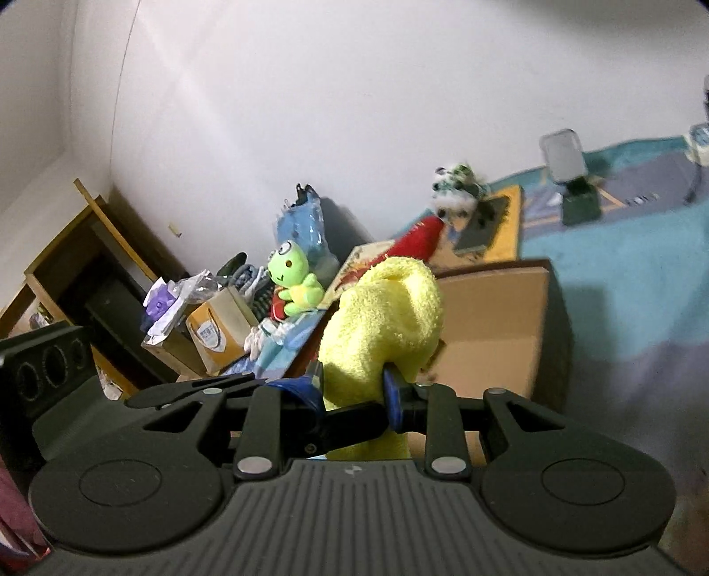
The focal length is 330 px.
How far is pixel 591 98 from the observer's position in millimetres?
393

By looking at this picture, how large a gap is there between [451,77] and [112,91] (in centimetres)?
139.6

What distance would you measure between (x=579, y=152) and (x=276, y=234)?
90.5cm

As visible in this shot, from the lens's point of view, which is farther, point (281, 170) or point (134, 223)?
point (134, 223)

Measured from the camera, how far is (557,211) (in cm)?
47.9

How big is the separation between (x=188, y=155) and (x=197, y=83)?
0.33m

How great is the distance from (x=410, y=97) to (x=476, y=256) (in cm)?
35.1

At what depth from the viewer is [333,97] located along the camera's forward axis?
0.66 m

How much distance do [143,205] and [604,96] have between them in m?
2.05

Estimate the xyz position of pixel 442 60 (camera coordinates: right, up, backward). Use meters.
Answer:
(0.161, 0.421, -0.491)

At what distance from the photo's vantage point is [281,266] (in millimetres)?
795

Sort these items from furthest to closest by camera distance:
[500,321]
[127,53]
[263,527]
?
1. [127,53]
2. [500,321]
3. [263,527]

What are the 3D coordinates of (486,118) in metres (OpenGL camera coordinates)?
(0.252, 0.324, -0.541)

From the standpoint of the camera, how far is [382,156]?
0.72m

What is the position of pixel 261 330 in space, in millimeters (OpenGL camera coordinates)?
(-244, -111, -828)

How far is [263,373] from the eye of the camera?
2.453ft

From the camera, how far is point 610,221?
37.6cm

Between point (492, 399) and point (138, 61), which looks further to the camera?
point (138, 61)

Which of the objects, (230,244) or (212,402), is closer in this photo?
(212,402)

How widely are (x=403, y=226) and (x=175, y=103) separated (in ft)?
2.86

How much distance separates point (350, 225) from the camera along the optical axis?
3.091 ft

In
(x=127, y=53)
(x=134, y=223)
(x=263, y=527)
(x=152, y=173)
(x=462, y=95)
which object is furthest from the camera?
(x=134, y=223)

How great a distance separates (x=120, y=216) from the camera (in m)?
1.94
